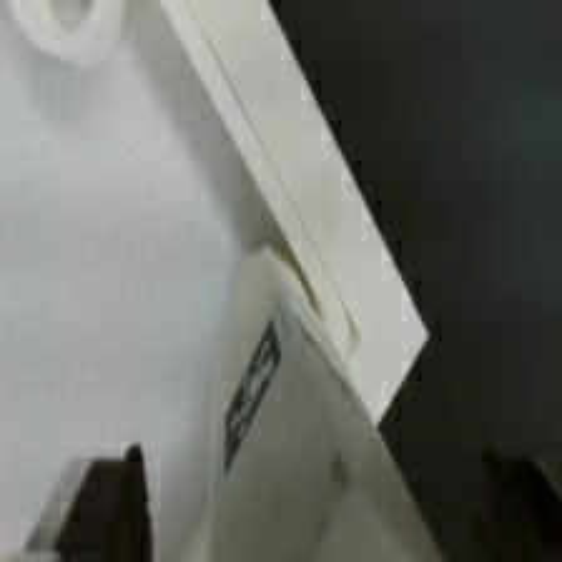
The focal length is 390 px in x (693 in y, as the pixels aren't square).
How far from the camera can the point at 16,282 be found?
16.1 cm

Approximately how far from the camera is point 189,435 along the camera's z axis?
0.177 m

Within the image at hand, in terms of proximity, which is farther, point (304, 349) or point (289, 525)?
point (304, 349)

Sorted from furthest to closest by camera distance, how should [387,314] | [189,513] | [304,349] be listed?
[189,513] → [387,314] → [304,349]

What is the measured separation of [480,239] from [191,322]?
13.8 cm

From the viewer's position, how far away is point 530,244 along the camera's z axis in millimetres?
197

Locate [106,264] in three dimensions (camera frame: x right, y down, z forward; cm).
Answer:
(-7.4, -0.3, 16.5)

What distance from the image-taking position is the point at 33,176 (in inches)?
6.19

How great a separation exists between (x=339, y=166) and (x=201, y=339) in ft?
0.240

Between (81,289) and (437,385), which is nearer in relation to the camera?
(81,289)

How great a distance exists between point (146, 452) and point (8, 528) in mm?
61

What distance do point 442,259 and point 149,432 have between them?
0.469 feet

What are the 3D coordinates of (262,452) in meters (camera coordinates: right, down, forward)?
(-0.004, 0.019, 0.075)

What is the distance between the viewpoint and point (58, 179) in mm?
159

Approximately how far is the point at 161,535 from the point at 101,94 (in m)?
0.110

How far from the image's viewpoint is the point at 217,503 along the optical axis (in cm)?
8.6

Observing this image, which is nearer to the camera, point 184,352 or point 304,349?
point 304,349

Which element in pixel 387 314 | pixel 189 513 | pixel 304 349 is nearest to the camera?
pixel 304 349

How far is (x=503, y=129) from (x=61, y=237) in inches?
7.78

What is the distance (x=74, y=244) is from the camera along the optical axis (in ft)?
0.532

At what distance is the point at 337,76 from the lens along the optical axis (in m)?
0.174

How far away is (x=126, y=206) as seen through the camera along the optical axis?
0.163 m

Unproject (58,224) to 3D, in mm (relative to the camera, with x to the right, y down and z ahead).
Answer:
(-91, -12, 160)
